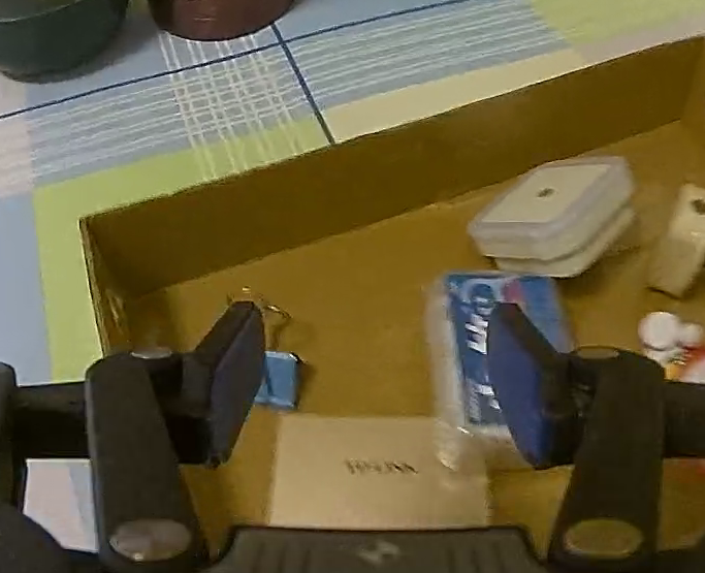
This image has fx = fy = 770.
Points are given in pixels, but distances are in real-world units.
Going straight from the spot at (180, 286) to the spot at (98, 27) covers 0.21m.
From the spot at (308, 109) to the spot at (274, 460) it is 0.22m.
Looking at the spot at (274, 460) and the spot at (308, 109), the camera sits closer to the spot at (274, 460).
